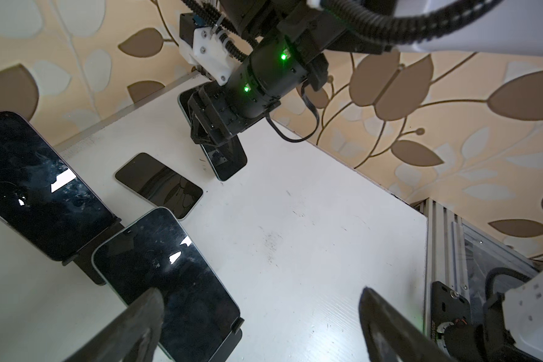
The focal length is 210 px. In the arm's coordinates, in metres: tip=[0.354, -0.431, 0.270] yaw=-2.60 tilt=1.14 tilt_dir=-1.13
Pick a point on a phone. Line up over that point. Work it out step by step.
Phone: at (143, 175)
Spot straight below the gripper: (226, 331)
Gap right in the image ≈ -0.168 m
Gap up in the image ≈ 0.227 m
Image right, in the arm's axes = (cos(yaw), sin(yaw)) = (cos(-2.60), sin(-2.60)) = (-0.857, -0.516)
Image up, in the arm's axes = (-sin(yaw), cos(yaw)) = (0.516, -0.857)
Move = gap right × image right + gap up × image up = -0.168 × (-0.857, -0.516) + 0.227 × (0.516, -0.857) = (0.261, -0.108) m
Target = tip + move = (0.354, -0.431) + (0.261, -0.108) = (0.615, -0.539) m
Length of the move = √(0.261² + (-0.108)²) = 0.282 m
Lined up to begin with (within 0.02 m)? 0.282 ≥ 0.02, so no
